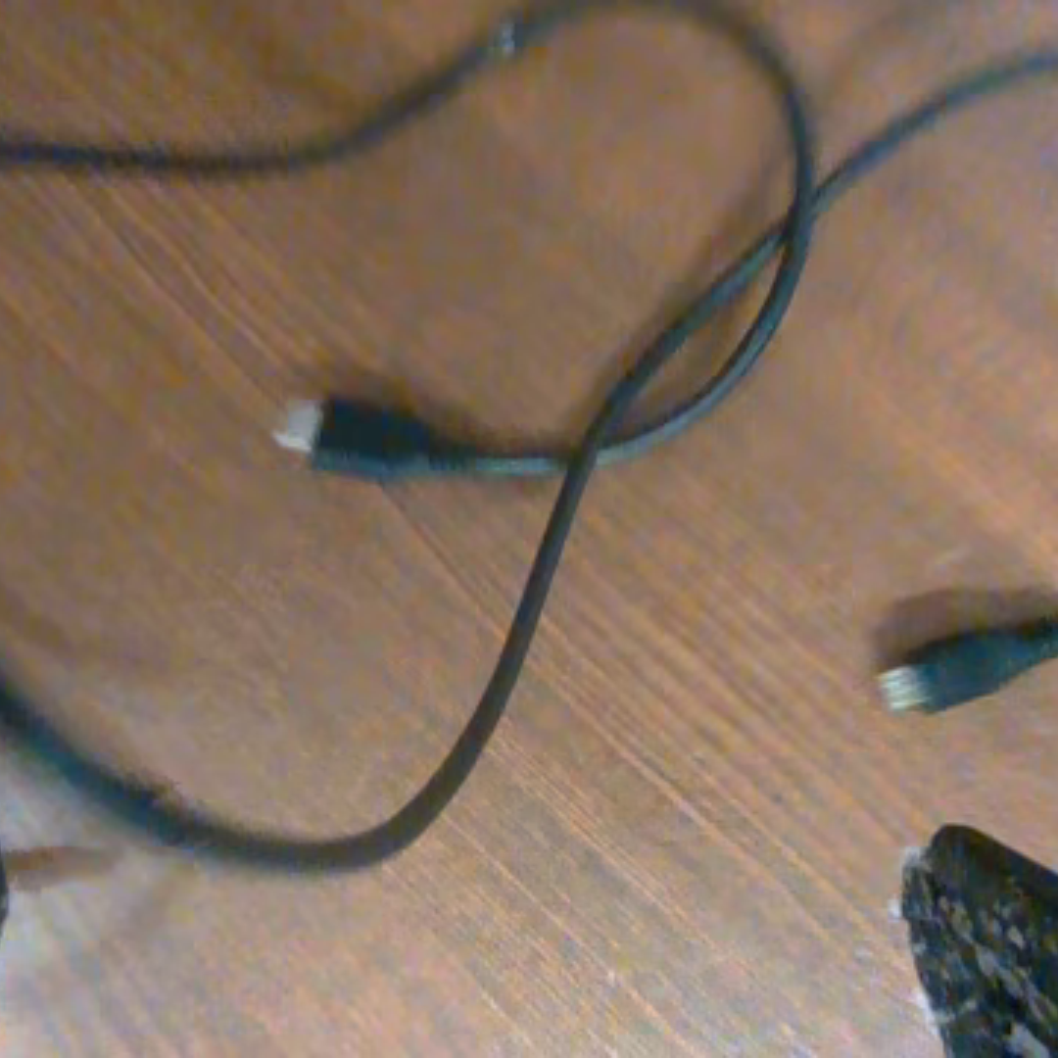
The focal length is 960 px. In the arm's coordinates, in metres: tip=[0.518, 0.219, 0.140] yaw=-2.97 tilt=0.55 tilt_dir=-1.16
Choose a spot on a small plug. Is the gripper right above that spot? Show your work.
Small plug: at (354, 439)
Spot straight below the gripper: (558, 704)
Gap right in the picture: about -0.053 m
Gap up in the picture: about 0.068 m
Picture right, in the arm's axes = (cos(yaw), sin(yaw)) = (cos(-2.97), sin(-2.97)) = (-0.985, -0.171)
Picture up, in the arm's axes = (-sin(yaw), cos(yaw)) = (0.171, -0.985)
Move = gap right * picture right + gap up * picture up = -0.053 * (-0.985, -0.171) + 0.068 * (0.171, -0.985) = (0.064, -0.058) m
New position = tip + move = (0.518, 0.219) + (0.064, -0.058) = (0.582, 0.161) m
Length of the move = sqrt(0.064^2 + (-0.058)^2) = 0.086 m
Lined up (within 0.02 m)? 0.086 >= 0.02, so no
